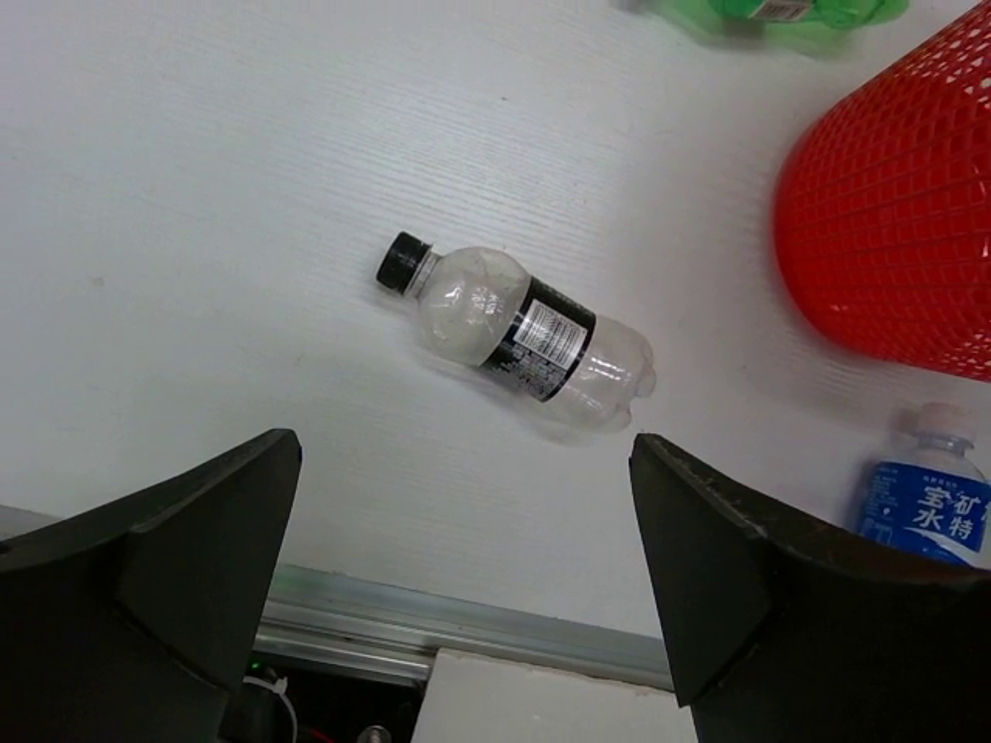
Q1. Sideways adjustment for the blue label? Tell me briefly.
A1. Something like 27.2 centimeters right.

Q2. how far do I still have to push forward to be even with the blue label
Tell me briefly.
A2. About 8.8 centimeters, forward only.

